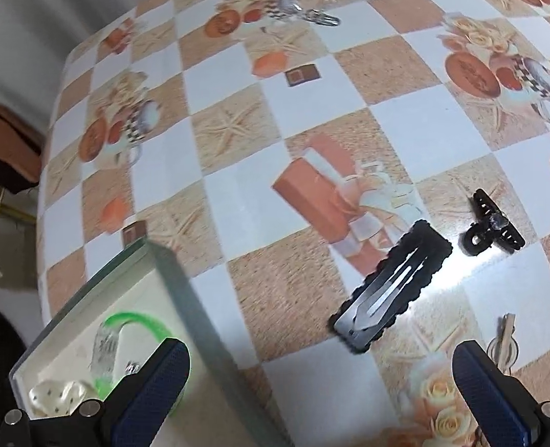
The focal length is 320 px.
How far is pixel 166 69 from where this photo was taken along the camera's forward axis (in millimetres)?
280

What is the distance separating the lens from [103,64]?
32.9 centimetres

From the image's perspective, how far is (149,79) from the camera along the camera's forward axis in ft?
0.93

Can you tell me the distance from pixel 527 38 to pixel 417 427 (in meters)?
0.34

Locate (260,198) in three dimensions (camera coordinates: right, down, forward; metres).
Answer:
(-0.009, -0.016, 0.204)

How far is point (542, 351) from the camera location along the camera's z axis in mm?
125

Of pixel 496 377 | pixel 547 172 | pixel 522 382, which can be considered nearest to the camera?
pixel 496 377

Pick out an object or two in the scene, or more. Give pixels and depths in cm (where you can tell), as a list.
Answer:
- green band (141, 319)
- white tray (60, 321): 18.5 cm

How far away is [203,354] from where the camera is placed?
14.8cm

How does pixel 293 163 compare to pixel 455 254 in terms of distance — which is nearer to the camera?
pixel 455 254

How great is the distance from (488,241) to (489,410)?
4.35 inches

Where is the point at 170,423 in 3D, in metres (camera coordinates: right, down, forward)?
(-0.074, 0.127, 0.169)

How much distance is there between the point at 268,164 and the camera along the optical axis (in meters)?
0.21

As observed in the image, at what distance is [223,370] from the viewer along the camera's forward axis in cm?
15.8

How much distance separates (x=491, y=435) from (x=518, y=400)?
15mm

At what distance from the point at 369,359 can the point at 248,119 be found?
0.598 feet

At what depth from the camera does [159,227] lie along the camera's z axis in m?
0.22

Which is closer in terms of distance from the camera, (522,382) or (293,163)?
(522,382)
